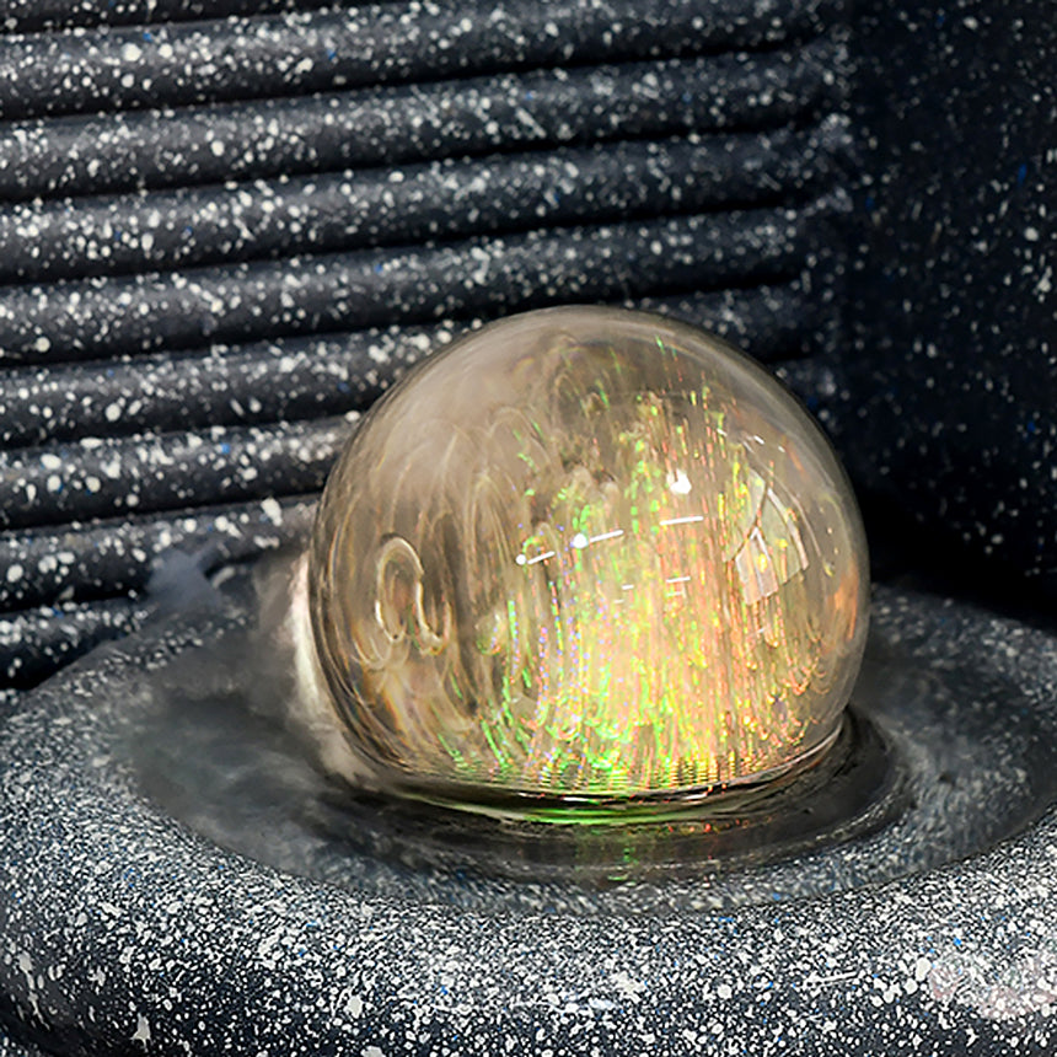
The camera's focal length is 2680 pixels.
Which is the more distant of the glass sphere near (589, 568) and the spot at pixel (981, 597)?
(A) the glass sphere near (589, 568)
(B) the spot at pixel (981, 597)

B

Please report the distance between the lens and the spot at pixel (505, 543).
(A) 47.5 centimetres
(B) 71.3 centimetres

A

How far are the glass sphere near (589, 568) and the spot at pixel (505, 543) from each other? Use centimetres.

1.5 centimetres

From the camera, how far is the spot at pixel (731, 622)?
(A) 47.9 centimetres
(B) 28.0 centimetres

A

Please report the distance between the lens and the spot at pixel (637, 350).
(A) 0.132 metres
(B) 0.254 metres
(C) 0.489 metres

C

